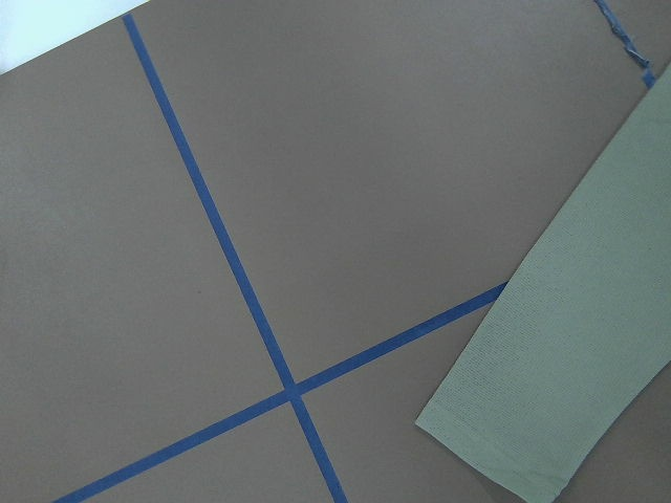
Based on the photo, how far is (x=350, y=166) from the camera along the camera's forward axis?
0.438 metres

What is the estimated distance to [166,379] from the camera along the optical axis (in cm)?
42.0

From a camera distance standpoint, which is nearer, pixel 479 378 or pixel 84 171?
pixel 479 378

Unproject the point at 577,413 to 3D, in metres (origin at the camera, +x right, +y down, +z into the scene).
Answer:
(0.194, 0.128, 0.392)

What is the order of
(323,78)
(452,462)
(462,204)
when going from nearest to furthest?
(452,462) < (462,204) < (323,78)

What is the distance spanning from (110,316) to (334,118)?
0.268 m

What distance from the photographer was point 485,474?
0.389m

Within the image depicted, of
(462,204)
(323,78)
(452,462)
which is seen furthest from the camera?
(323,78)

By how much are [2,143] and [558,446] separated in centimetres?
56.8

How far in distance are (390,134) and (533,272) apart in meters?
0.173

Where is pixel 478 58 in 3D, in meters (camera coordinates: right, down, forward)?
(0.130, -0.179, 0.445)

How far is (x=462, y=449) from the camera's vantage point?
394 mm

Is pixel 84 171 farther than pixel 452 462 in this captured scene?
Yes

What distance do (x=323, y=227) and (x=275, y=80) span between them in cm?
14.9

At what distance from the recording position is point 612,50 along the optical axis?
1.432 ft

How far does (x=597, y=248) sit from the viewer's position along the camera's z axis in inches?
16.16

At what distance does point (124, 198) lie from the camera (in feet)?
1.472

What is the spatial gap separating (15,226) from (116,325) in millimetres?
139

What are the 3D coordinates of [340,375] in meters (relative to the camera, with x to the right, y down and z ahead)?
(0.003, 0.102, 0.411)

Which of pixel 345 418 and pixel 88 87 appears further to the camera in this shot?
pixel 88 87

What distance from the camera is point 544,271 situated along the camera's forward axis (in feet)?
1.348

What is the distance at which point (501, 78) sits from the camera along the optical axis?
1.444ft

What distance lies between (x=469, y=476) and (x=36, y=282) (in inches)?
16.23
